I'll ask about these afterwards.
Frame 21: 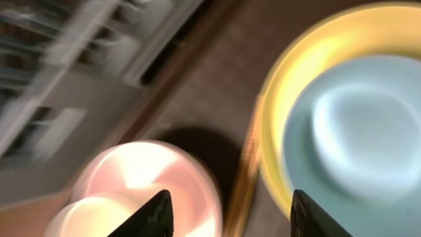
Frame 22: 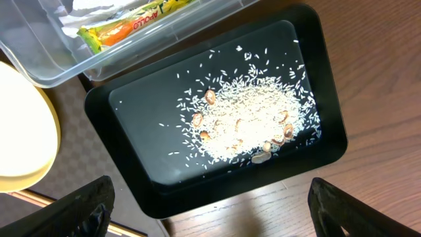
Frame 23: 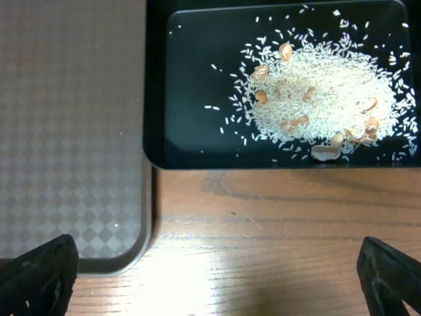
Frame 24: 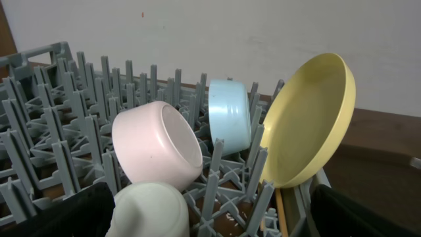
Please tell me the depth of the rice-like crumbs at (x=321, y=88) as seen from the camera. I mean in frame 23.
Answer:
~27.8cm
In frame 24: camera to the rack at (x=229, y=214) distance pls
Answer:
~27.1cm
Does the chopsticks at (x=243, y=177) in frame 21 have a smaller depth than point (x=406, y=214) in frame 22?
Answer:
Yes
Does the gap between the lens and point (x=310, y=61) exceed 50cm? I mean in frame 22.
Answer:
No
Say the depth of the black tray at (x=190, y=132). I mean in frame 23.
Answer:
~29.4cm
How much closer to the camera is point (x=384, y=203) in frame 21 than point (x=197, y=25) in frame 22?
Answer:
4.3cm
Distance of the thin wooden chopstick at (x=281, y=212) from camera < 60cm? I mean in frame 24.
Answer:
Yes
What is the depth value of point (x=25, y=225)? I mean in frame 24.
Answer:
~5.8cm
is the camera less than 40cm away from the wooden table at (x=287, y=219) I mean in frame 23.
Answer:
Yes
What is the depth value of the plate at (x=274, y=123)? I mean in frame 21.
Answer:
~22.1cm
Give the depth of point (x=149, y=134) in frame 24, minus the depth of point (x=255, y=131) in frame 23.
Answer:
-8.2cm
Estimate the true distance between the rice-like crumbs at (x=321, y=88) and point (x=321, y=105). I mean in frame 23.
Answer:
~1.7cm
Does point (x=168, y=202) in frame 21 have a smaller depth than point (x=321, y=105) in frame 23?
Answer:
Yes
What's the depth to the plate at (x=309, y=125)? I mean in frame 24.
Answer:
~28.6cm
